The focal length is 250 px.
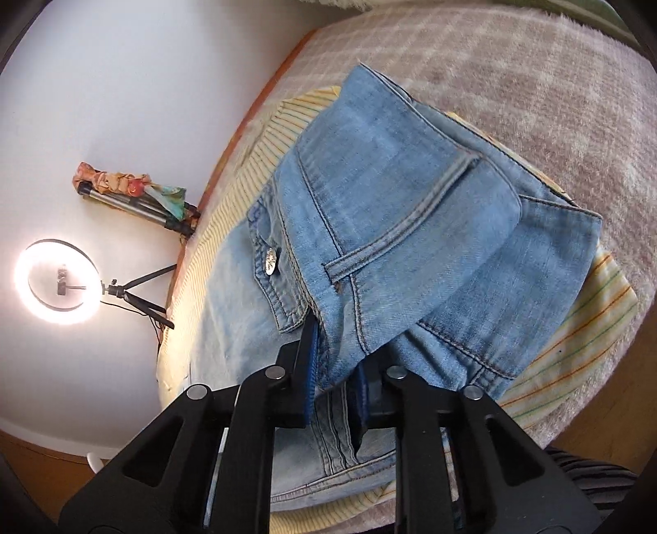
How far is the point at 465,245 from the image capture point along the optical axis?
0.096 meters

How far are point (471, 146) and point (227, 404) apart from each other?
152mm

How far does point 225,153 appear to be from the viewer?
1.610ft

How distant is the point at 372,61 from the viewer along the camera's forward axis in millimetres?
220

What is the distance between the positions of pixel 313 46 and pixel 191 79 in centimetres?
25.7

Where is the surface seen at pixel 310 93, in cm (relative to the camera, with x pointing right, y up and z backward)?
(-2.5, 21.2, -27.1)

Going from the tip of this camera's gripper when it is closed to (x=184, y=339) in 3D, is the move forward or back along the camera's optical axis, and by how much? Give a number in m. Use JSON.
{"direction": "forward", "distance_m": 0.287}

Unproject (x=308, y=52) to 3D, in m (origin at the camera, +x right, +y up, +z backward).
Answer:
(-0.039, 0.381, -0.346)

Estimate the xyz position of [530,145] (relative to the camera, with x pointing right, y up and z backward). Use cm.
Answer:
(12.4, 7.1, -10.7)

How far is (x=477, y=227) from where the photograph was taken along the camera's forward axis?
3.70 inches

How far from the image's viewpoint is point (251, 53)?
39.0 centimetres

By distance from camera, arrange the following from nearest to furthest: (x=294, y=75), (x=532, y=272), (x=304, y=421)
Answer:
(x=304, y=421)
(x=532, y=272)
(x=294, y=75)

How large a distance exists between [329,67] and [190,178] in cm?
39.8

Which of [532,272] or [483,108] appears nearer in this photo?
[532,272]

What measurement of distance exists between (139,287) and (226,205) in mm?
427

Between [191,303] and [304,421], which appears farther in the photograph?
[191,303]

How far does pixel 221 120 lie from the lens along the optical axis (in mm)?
459

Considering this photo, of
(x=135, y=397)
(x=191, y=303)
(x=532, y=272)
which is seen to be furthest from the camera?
(x=135, y=397)

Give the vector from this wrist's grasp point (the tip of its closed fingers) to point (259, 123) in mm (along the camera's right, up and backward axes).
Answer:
(-123, 274, -250)

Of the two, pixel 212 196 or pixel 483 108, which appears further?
pixel 212 196

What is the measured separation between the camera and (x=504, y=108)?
0.120 meters

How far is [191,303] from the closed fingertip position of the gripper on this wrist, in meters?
0.386

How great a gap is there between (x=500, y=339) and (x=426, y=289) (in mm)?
45

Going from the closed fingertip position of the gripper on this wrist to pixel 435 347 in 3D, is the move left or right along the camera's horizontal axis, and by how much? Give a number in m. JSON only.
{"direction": "right", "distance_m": 0.046}

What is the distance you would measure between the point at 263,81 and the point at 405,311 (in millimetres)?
576

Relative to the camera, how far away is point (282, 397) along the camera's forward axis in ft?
0.228

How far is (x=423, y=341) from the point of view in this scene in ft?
0.333
